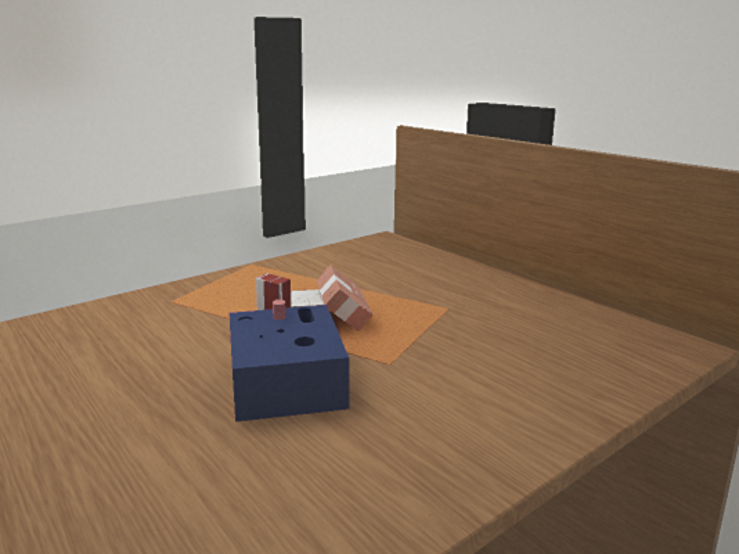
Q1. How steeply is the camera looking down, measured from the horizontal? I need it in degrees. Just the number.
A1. 21

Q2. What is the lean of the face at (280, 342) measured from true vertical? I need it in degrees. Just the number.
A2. 90

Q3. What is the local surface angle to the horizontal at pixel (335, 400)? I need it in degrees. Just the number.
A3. 90

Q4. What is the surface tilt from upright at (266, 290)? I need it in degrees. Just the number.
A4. 1

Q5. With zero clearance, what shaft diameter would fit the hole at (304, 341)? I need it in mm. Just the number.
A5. 30

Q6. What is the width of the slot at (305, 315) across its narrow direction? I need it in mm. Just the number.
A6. 22

